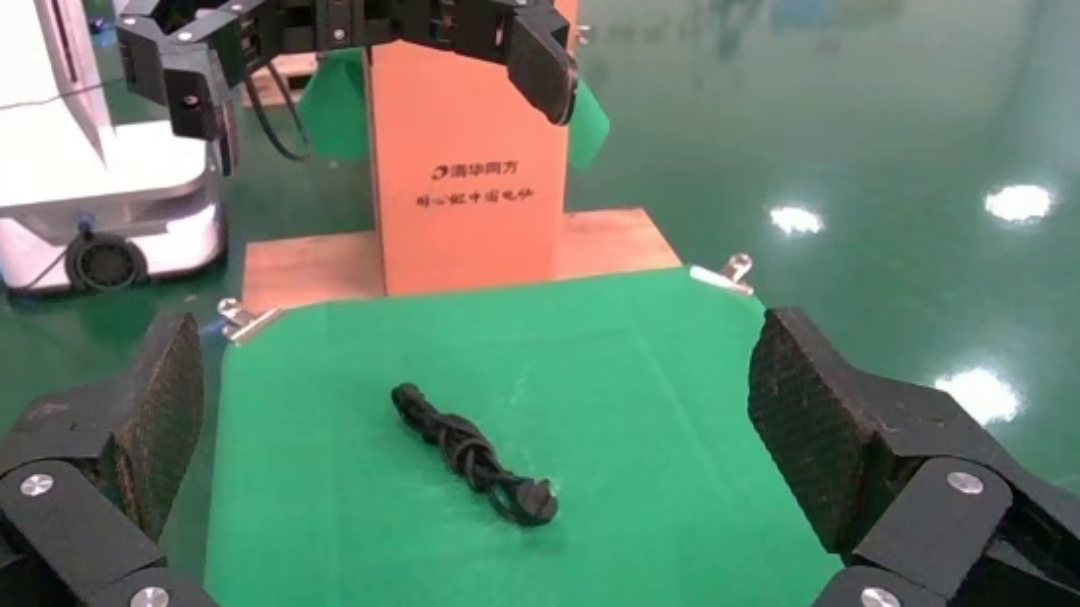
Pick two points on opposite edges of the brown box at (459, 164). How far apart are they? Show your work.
Physical size ≈ 21.0 cm
Opposite edges: (375, 169), (565, 158)
Apparent size = √((565 − 375)² + (169 − 158)²) = 190 px
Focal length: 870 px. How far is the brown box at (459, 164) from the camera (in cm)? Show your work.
Distance = focal length × physical size ÷ apparent size = 870 × 21.0 ÷ 190 = 96.2 cm
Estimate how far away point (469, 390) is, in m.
0.84
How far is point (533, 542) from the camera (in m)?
0.69
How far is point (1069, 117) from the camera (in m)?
1.45
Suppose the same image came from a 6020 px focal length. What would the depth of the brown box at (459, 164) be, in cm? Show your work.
Distance = focal length × physical size ÷ apparent size = 6020 × 21.0 ÷ 190 = 665.4 cm
